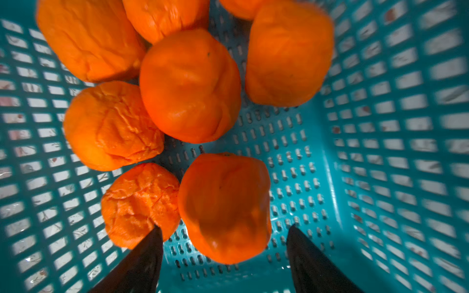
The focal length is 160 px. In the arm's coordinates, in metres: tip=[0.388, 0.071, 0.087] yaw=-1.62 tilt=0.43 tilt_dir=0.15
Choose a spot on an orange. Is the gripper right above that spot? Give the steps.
Orange: at (223, 203)
Going straight down, the gripper lands at: (228, 237)
Error right in the picture ≈ -0.003 m
Error up in the picture ≈ 0.021 m
Picture right, in the arm's axes = (cos(yaw), sin(yaw)) = (cos(-1.62), sin(-1.62)) = (-0.049, -0.999)
Picture up, in the arm's axes = (-sin(yaw), cos(yaw)) = (0.999, -0.049)
Move = error right * picture right + error up * picture up = -0.003 * (-0.049, -0.999) + 0.021 * (0.999, -0.049) = (0.021, 0.002) m
Target = tip + move = (0.388, 0.071) + (0.021, 0.002) = (0.409, 0.073) m
Distance to move = sqrt(0.021^2 + 0.002^2) = 0.021 m
Lined up (within 0.02 m)? 0.021 >= 0.02, so no
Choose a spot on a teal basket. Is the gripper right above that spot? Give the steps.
Teal basket: at (380, 152)
Going straight down, the gripper lands at: (228, 237)
Error right in the picture ≈ 0.098 m
Error up in the picture ≈ 0.047 m
Picture right, in the arm's axes = (cos(yaw), sin(yaw)) = (cos(-1.62), sin(-1.62)) = (-0.049, -0.999)
Picture up, in the arm's axes = (-sin(yaw), cos(yaw)) = (0.999, -0.049)
Move = error right * picture right + error up * picture up = 0.098 * (-0.049, -0.999) + 0.047 * (0.999, -0.049) = (0.042, -0.100) m
Target = tip + move = (0.388, 0.071) + (0.042, -0.100) = (0.430, -0.029) m
Distance to move = sqrt(0.042^2 + (-0.100)^2) = 0.108 m
Lined up (within 0.02 m)? 0.108 >= 0.02, so no
